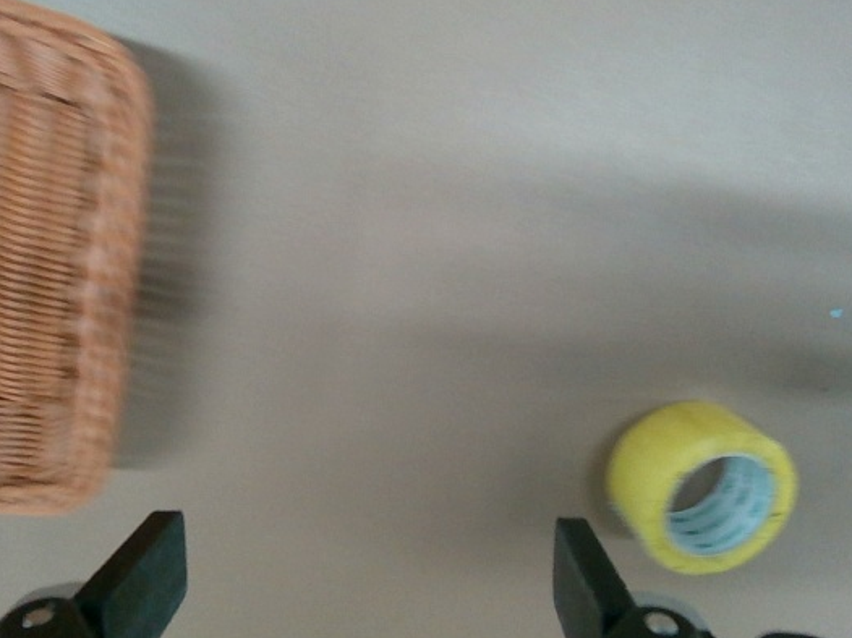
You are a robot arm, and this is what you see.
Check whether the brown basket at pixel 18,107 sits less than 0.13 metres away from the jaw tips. no
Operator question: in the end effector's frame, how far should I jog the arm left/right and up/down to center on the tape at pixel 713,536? 0.223 metres right and 0.118 metres down
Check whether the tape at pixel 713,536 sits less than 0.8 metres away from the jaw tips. yes
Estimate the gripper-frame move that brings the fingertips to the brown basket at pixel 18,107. 0.190 metres left, 0.153 metres up and 0.168 metres forward
